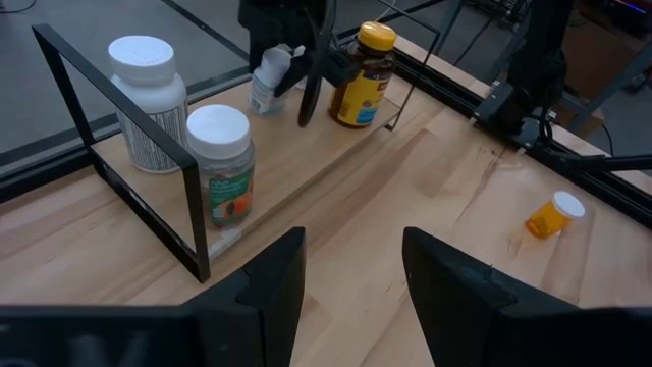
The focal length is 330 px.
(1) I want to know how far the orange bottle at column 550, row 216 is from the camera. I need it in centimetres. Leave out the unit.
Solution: 48.0
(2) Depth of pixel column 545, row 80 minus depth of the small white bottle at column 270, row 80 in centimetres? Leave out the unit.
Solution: 14.3
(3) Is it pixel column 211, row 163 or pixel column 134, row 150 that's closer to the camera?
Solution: pixel column 211, row 163
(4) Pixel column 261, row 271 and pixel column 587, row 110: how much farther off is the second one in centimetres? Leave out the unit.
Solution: 198.1
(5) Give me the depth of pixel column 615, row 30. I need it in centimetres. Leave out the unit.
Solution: 211.0
